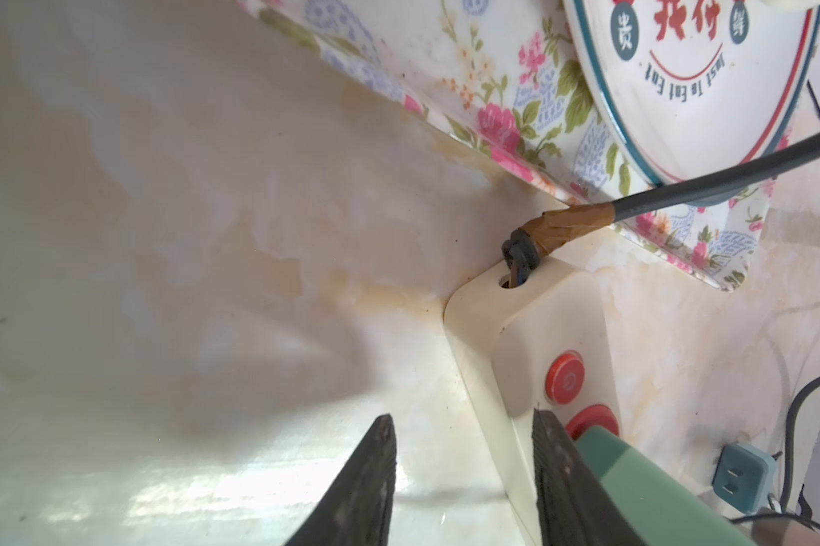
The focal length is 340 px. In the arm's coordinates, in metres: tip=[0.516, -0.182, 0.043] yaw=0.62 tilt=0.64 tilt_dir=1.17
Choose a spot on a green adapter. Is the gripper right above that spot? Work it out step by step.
Green adapter: pixel (651, 495)
Where the gripper would land: (422, 396)
Offset right in the picture ≈ 0.042 m
Offset up in the picture ≈ -0.012 m
Picture right, in the arm's axes = (cos(yaw), sin(yaw)) = (cos(0.62), sin(0.62)) = (0.814, 0.581)
Picture up, in the arm's axes = (-sin(yaw), cos(yaw)) = (-0.581, 0.814)
Move = offset right * picture right + offset up * picture up = 0.042 * (0.814, 0.581) + (-0.012) * (-0.581, 0.814) = (0.041, 0.015) m
New position = tip + move = (0.516, -0.182) + (0.041, 0.015) = (0.557, -0.167) m
Distance to move = sqrt(0.041^2 + 0.015^2) = 0.044 m
Lined up (within 0.02 m)? 0.044 >= 0.02, so no
